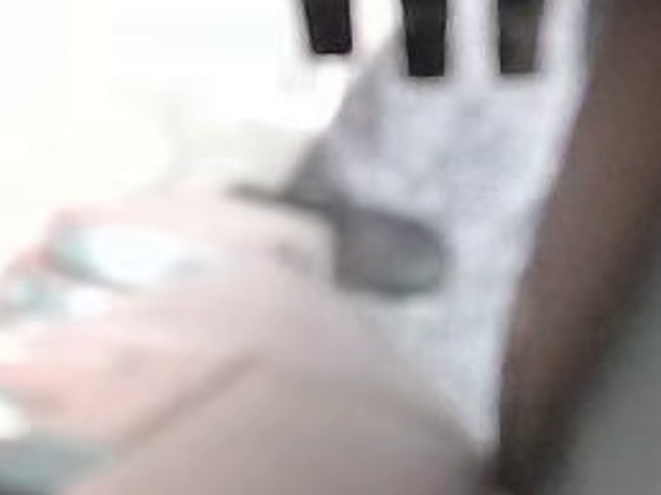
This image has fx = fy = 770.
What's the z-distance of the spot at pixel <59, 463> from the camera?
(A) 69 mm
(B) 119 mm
(B)
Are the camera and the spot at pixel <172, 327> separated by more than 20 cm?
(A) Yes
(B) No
(B)
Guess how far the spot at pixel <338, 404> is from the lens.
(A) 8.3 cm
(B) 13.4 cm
(B)
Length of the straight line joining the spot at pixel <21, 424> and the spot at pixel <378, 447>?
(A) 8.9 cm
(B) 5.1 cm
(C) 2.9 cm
(B)
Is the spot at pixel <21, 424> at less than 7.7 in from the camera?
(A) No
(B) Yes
(B)
